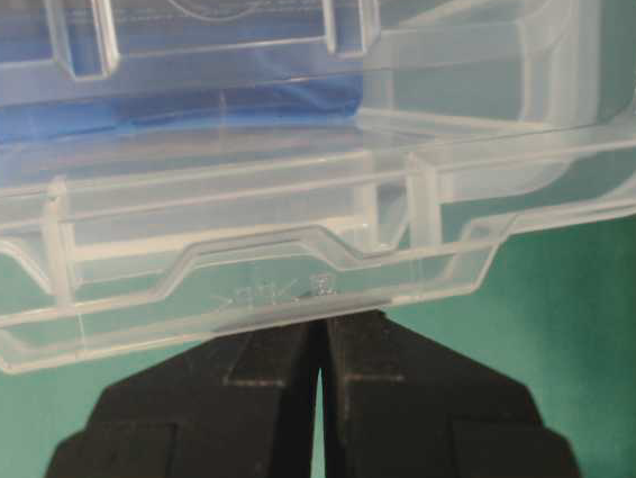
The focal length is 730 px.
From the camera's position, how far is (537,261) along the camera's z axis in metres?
0.354

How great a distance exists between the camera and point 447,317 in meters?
0.348

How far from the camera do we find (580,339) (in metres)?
0.367

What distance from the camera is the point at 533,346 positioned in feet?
1.185

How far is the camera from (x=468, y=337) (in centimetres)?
35.3

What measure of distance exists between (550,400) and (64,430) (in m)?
0.236

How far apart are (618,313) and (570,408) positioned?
0.055 m

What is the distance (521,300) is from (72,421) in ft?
0.718

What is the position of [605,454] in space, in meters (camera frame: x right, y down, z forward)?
(0.150, 0.113, 0.380)

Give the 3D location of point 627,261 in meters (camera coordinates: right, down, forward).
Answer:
(0.155, 0.011, 0.365)

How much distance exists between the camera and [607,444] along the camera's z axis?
0.380m

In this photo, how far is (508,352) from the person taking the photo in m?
0.359

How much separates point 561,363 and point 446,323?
0.068 metres

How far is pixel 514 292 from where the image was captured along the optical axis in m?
0.355

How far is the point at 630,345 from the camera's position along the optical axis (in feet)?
1.231

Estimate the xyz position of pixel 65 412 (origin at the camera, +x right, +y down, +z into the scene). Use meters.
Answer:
(-0.114, 0.078, 0.329)
